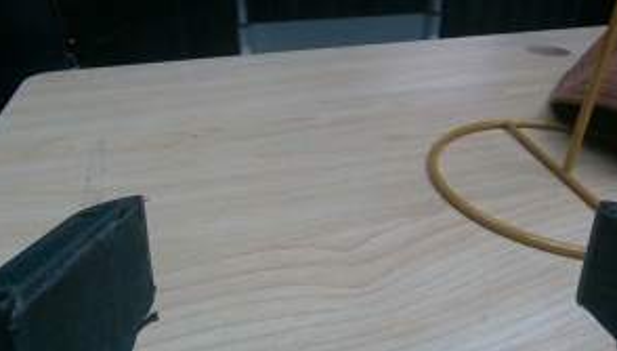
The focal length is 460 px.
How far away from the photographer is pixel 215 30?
1672 mm

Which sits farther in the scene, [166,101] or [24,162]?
[166,101]

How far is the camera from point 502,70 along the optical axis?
1.504 ft

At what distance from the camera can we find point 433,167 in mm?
277

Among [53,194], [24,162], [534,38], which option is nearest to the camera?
[53,194]

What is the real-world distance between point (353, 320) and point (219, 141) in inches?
7.35

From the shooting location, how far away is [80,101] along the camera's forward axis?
40.6 cm

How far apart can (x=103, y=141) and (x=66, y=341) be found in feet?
0.948

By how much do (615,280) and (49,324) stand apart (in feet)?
0.305

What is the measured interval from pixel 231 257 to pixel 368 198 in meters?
0.085

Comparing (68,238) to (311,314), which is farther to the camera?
(311,314)

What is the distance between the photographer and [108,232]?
0.076m

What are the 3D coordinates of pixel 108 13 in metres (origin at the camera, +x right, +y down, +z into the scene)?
(-0.660, -0.531, 1.552)

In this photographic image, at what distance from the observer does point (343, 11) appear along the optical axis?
1.774 m

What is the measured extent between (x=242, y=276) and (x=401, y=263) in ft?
0.234

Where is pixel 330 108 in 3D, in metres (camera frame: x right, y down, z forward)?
(0.018, -0.054, 0.375)

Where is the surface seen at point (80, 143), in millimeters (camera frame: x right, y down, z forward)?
(-160, -22, 326)

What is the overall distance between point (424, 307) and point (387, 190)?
93 mm

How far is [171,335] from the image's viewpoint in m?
0.170

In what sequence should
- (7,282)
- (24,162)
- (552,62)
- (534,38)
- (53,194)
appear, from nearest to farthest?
1. (7,282)
2. (53,194)
3. (24,162)
4. (552,62)
5. (534,38)

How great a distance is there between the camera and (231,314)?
17.9 centimetres

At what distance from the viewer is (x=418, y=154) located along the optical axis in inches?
11.78

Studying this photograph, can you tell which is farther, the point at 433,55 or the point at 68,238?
the point at 433,55
